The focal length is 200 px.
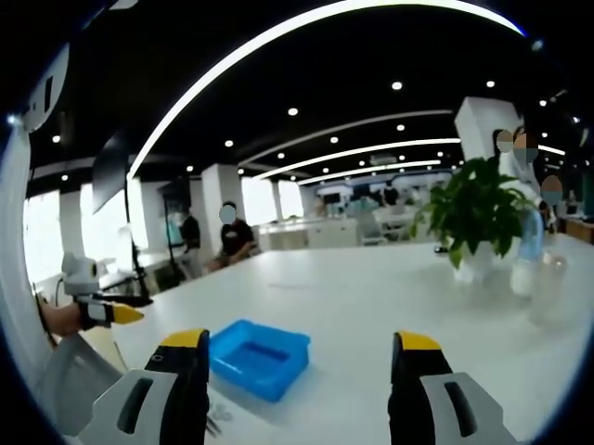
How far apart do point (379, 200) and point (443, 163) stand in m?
2.229

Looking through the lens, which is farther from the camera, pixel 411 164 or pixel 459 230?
pixel 411 164

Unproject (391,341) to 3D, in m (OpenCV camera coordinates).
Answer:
(0.171, 0.193, 0.299)

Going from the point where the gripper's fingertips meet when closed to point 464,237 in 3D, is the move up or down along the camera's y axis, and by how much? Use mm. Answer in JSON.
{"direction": "up", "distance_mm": 62}

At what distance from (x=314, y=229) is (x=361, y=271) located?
7.727ft

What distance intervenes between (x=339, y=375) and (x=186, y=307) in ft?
1.856

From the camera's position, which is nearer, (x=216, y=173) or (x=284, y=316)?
(x=284, y=316)

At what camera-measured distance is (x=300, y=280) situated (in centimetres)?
74.1

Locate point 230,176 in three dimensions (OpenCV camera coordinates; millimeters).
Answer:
(-1550, -1394, 4104)

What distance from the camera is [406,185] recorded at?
181.82 inches

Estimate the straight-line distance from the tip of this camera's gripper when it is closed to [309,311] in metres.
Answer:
0.380

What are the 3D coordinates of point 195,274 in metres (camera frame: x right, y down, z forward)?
(-1.314, 0.468, 2.212)

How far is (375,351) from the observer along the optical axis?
0.284m

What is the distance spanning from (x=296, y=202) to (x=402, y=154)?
333.3 cm

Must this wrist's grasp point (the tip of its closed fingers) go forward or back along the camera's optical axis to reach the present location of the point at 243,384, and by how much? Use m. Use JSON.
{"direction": "forward", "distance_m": 0.101}

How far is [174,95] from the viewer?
63.53 inches

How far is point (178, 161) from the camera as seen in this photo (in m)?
3.528

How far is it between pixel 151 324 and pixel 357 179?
547.8cm

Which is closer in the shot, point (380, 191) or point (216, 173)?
point (216, 173)

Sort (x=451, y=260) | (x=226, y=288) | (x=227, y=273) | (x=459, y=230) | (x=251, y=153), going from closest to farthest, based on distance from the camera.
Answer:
(x=459, y=230), (x=451, y=260), (x=226, y=288), (x=227, y=273), (x=251, y=153)

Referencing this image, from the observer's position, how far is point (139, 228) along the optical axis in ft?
10.527

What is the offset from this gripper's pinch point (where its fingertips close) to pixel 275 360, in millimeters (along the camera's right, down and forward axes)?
(-47, 158, 177)

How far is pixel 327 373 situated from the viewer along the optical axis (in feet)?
0.847

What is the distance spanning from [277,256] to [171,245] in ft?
4.373

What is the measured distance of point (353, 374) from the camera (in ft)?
0.801

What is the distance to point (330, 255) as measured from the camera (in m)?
1.059

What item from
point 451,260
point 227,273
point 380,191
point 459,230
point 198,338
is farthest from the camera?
point 380,191
